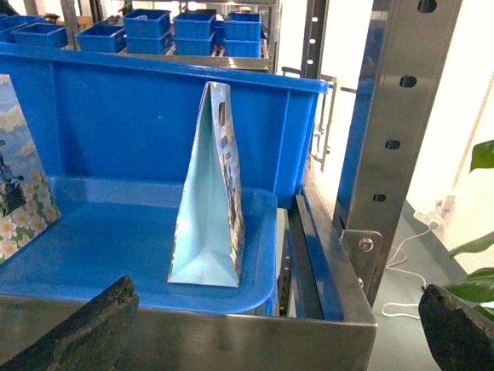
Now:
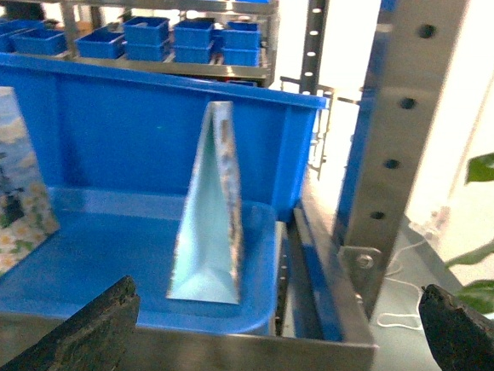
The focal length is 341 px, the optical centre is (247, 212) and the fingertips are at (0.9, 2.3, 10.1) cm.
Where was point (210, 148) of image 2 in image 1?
[208, 131]
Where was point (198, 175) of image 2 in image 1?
[196, 158]
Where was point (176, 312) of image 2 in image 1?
[177, 294]
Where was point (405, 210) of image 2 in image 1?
[406, 192]
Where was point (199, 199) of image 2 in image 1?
[198, 183]
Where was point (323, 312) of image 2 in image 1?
[324, 294]
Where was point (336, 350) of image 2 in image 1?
[337, 330]
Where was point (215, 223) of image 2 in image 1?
[214, 207]
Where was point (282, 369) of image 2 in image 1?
[284, 350]
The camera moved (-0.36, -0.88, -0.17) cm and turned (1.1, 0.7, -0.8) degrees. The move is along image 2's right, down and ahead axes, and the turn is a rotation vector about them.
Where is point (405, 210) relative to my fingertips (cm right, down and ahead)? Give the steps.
Match in image 1: (406, 192)
Lens distortion: small
With the camera's turn undone = (406, 192) rotated by (-1.1, -0.7, 0.8) degrees = (401, 201)
Disparity in y = 201 - 210 = -9 px, too small to triangulate
Estimated depth: about 30.6 cm
Right of the camera = (x - centre x) * depth / focal length = (405 - 247) * 30.6 / 341 = 14.2 cm
Down from the camera = (y - centre y) * depth / focal length = (210 - 212) * 30.6 / 341 = -0.2 cm
Offset = (right, down, depth) - fingertips = (14.2, -0.2, 30.6) - (0.9, 2.3, 10.1) = (13.3, -2.5, 20.5) cm
Between the fingers? no
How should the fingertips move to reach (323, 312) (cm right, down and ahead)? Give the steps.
Match in image 1: (324, 294)
Lens distortion: small
With the camera's turn undone = (324, 294) rotated by (-1.1, -0.7, 0.8) degrees = (319, 302)
Disparity in y = 302 - 312 = -10 px
Pixels from centre = 302 - 212 = 90 px
Depth = (focal length * move down - pixels from centre * move ahead) / disparity = (341 * (-0.88) - 90 * (-0.17)) / (-10) = (-300.08 - (-15.3)) / (-10) = -284.78 / (-10) = 28.5 cm
Right of the camera = (x - centre x) * depth / focal length = (323 - 247) * 28.5 / 341 = 6.4 cm
Down from the camera = (y - centre y) * depth / focal length = (312 - 212) * 28.5 / 341 = 8.4 cm
Offset = (right, down, depth) - fingertips = (6.4, 8.4, 28.5) - (0.9, 2.3, 10.1) = (5.5, 6.1, 18.4) cm
Between the fingers? no
